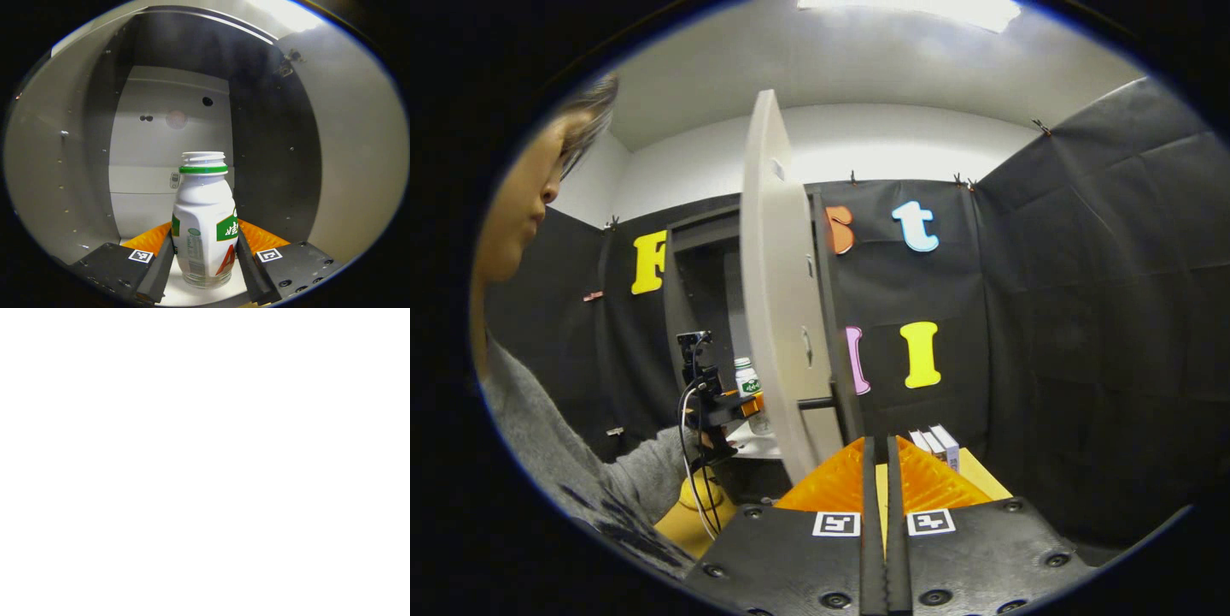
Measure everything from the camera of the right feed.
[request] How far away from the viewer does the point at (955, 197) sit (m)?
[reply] 1.066
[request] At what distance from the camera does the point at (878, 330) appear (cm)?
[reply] 105.3
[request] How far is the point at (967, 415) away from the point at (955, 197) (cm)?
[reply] 114.2
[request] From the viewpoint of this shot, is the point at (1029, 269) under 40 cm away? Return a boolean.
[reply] false
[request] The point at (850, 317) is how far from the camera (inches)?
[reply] 41.9
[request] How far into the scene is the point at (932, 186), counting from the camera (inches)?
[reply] 42.8
